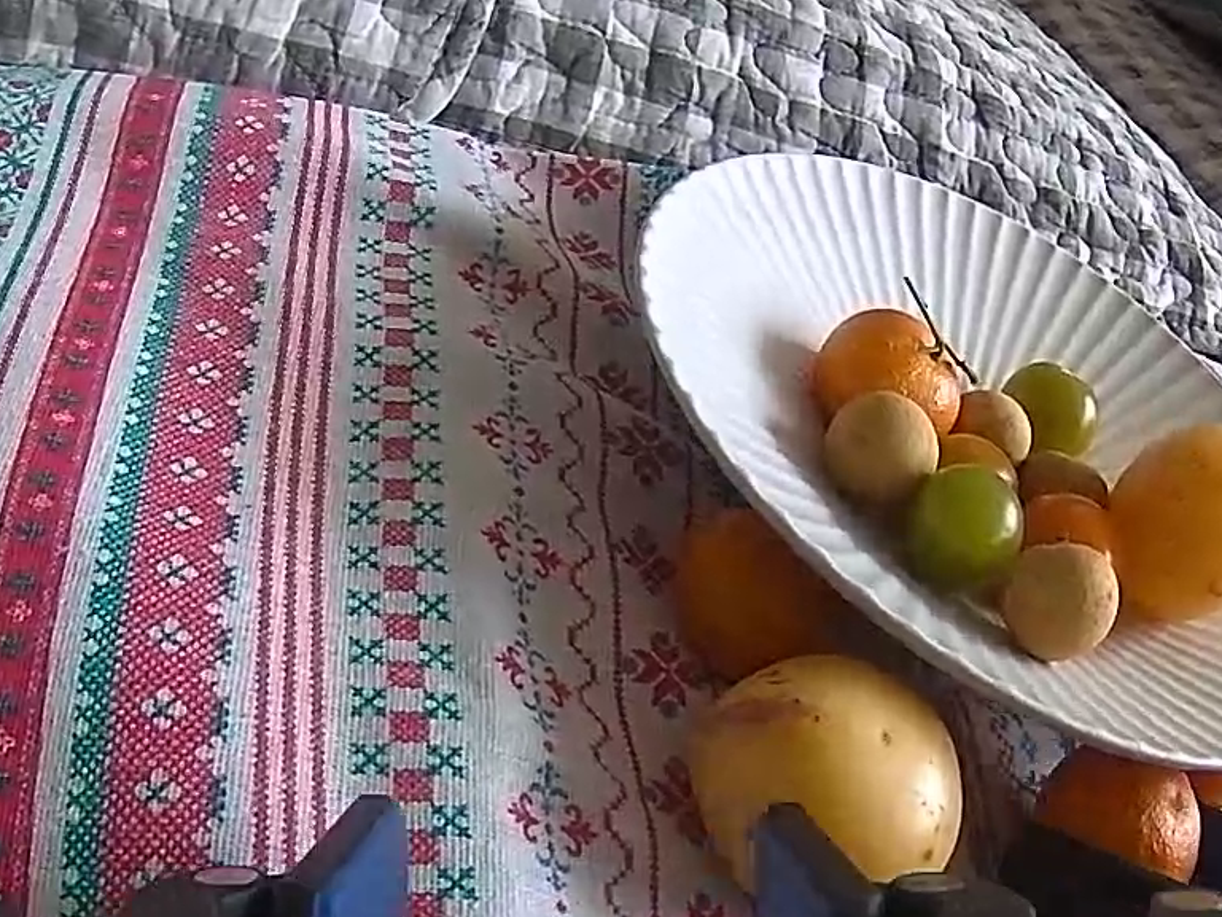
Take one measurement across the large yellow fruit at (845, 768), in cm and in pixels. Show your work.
Physical size ≈ 4.7 cm
Endpoints: (691, 774), (958, 764)
Size in pixels = √((958 − 691)² + (774 − 764)²) = 267 px
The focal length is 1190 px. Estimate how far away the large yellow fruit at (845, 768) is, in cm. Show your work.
Depth = focal length × physical size ÷ size in pixels = 1190 × 4.7 ÷ 267 = 20.9 cm
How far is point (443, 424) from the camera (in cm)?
24.5
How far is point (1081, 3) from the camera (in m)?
0.67
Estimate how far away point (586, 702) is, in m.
0.22
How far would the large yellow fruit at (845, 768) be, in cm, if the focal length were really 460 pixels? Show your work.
Depth = focal length × physical size ÷ size in pixels = 460 × 4.7 ÷ 267 = 8.1 cm
